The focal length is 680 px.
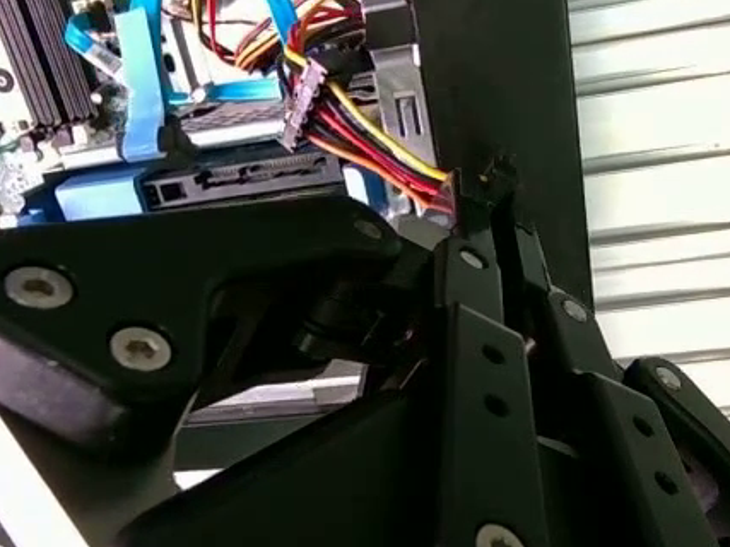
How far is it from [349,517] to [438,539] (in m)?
0.012

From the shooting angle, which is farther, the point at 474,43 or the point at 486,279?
the point at 474,43

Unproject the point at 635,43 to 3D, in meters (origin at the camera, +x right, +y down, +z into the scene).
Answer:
(0.128, -0.110, 0.310)

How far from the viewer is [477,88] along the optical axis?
163mm

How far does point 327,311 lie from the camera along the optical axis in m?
0.110

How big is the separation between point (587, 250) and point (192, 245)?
11.6cm

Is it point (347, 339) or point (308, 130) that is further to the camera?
point (308, 130)

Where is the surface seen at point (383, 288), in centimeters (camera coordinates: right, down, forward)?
(0.3, 0.2, 11.3)

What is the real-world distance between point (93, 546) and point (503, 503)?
1.57 inches

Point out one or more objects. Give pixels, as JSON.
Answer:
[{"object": "power plug", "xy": [303, 99]}]

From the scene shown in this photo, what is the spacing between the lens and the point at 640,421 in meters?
0.094

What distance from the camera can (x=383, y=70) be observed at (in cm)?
17.1

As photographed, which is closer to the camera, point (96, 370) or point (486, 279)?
point (96, 370)

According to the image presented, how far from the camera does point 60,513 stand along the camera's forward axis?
0.067 meters

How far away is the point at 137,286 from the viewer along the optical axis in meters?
0.081

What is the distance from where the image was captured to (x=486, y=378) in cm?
8.7

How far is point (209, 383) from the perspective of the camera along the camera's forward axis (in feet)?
0.322

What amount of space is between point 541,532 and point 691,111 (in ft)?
1.005
